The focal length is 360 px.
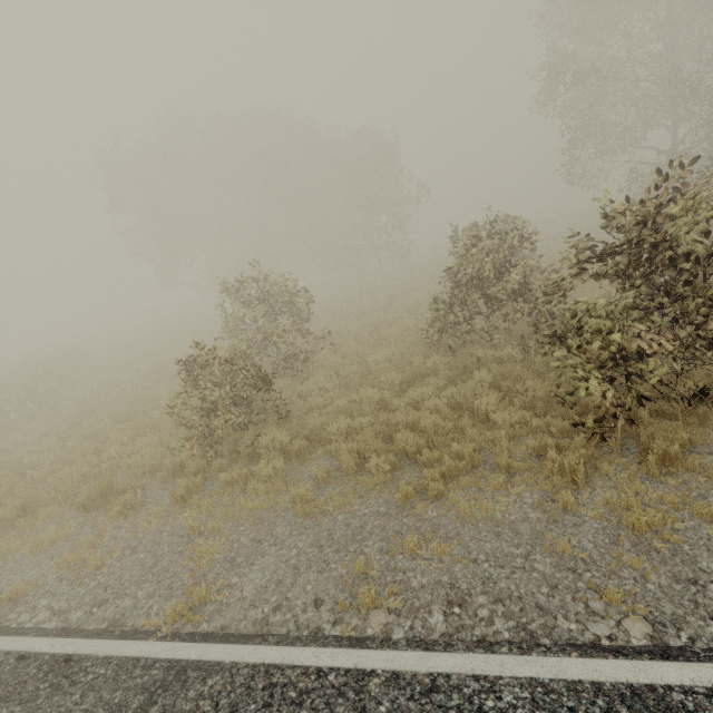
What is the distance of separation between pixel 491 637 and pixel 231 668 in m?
2.52

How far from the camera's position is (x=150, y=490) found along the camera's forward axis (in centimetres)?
727

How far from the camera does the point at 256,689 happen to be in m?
3.26

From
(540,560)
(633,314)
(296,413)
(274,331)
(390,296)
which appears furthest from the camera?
(390,296)

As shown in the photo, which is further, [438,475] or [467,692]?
[438,475]

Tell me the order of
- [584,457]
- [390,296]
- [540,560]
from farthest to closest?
[390,296]
[584,457]
[540,560]

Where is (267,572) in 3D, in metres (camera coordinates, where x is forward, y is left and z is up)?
(4.67, 1.16, -2.83)

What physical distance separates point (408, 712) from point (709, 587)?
2990 millimetres

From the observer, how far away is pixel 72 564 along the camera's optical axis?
572 centimetres

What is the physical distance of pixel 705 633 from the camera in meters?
2.98

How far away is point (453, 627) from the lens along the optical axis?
11.5 ft

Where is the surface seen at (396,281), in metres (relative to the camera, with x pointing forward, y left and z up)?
(25.69, -2.85, 5.42)

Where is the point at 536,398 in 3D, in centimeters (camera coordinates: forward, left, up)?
(671, -339, -79)

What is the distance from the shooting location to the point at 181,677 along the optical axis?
3508mm

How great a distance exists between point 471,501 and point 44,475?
34.9 feet

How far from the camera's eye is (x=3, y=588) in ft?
18.2

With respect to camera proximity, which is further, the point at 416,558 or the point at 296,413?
the point at 296,413

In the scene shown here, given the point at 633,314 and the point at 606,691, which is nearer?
the point at 606,691
